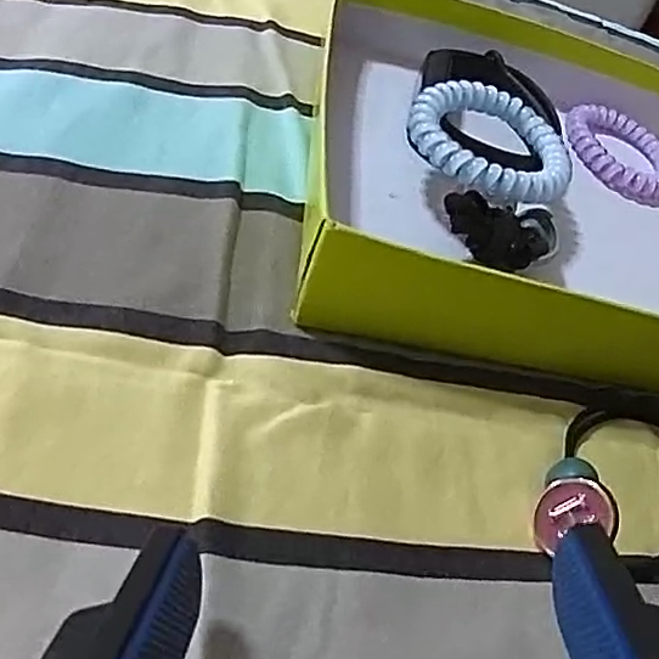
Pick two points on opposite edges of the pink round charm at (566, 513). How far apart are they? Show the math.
Real span ≈ 1.9 cm
Opposite edges: (532, 523), (612, 501)
Span in the image = sqrt((612 - 532)^2 + (523 - 501)^2) = 83 px
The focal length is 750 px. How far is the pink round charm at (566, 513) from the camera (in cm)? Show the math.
Depth = focal length * real span / span in the image = 750 * 1.9 / 83 = 17.2 cm
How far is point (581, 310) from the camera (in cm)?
17.8
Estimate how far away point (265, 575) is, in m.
0.146
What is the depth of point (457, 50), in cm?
26.4
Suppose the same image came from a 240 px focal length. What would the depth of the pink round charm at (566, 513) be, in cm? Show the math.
Depth = focal length * real span / span in the image = 240 * 1.9 / 83 = 5.5 cm
